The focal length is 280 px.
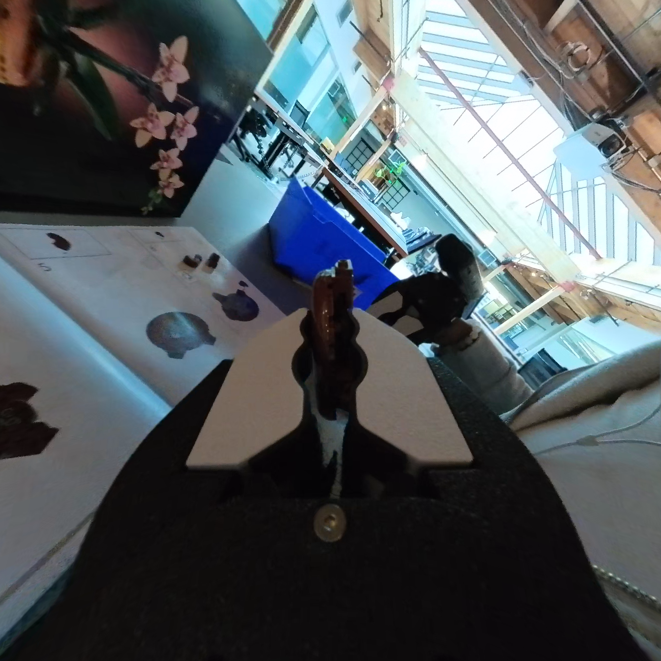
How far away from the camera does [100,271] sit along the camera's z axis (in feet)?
0.664

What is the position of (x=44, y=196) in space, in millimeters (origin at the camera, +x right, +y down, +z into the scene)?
(-199, -94, 193)

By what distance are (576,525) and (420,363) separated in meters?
0.209

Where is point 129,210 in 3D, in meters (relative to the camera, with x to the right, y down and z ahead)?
(-0.188, -0.113, 0.260)

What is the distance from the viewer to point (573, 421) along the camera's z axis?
26.7cm

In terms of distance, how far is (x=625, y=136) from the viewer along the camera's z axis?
2769mm

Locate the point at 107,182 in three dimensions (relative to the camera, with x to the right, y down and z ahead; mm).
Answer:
(-177, -118, 220)

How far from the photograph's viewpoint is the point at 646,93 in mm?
2714

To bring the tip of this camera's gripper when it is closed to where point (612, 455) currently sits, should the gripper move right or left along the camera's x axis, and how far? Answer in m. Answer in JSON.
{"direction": "right", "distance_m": 0.215}

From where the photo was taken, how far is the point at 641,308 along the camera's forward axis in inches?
186.15

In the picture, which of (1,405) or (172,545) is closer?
(172,545)

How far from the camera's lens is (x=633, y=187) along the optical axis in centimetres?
324.7

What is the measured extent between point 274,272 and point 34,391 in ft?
1.035

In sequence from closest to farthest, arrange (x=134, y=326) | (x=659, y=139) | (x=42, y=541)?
(x=42, y=541), (x=134, y=326), (x=659, y=139)

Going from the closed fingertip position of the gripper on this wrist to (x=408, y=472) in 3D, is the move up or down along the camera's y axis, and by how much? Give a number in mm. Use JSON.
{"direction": "down", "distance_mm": 41}

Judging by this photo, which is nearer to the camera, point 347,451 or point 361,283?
point 347,451

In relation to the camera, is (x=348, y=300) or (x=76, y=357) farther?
(x=76, y=357)

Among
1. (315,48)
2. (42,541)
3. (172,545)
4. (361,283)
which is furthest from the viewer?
(315,48)

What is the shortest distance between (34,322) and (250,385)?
14.8cm

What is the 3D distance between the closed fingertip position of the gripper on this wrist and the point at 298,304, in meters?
0.260

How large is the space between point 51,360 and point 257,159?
4.401m

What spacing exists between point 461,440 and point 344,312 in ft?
0.228

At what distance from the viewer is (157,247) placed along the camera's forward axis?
0.870ft

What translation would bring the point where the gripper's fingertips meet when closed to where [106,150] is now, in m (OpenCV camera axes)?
(-0.162, -0.121, 0.056)

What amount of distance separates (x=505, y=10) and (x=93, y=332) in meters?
4.839

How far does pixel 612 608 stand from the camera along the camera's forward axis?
0.043m

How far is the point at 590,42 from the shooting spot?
2.882m
